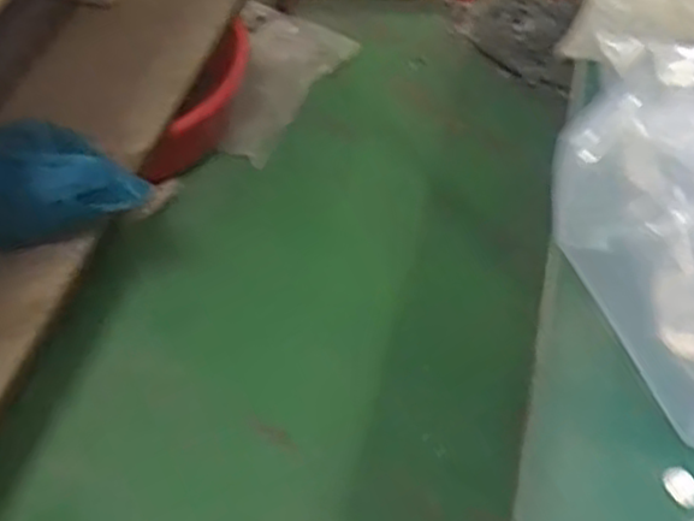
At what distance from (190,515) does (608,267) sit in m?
0.890

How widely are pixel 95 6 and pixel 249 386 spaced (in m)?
0.647

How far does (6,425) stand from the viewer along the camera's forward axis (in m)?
1.194

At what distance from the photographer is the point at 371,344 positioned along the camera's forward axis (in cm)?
126.5

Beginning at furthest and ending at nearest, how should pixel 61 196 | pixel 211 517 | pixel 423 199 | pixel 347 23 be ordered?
pixel 347 23 > pixel 423 199 > pixel 211 517 > pixel 61 196

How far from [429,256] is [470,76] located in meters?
0.442

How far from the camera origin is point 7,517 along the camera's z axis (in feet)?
3.740

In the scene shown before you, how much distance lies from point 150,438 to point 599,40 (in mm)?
859

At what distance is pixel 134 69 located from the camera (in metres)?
1.373

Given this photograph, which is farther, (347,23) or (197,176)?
(347,23)

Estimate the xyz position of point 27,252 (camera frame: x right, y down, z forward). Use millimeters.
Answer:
(-399, -12, 1116)

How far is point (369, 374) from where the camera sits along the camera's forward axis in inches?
49.05

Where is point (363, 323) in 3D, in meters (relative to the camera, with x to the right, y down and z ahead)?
(0.025, 0.090, 1.276)

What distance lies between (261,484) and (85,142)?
19.82 inches

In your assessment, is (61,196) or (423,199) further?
(423,199)

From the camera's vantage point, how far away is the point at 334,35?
162.5 cm

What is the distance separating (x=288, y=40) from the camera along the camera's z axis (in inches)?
62.46

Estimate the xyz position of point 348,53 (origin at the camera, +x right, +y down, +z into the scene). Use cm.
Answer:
(0.2, -39.1, 163.8)

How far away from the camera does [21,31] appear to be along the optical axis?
133.6 centimetres

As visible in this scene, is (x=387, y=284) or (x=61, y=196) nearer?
(x=61, y=196)

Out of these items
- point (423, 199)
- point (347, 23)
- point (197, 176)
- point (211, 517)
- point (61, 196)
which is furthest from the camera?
point (347, 23)

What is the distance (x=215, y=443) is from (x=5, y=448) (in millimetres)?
271

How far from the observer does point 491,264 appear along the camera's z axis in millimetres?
1250
